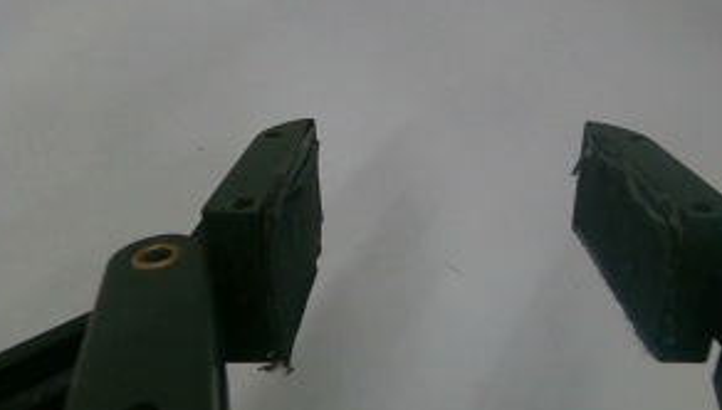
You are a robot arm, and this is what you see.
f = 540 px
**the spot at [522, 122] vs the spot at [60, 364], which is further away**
the spot at [522, 122]

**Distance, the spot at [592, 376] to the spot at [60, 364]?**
roughly 0.130 meters

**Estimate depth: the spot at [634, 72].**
roughly 0.197 meters

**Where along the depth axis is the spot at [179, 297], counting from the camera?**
roughly 0.070 meters

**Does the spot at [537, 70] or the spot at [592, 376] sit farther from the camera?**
the spot at [537, 70]

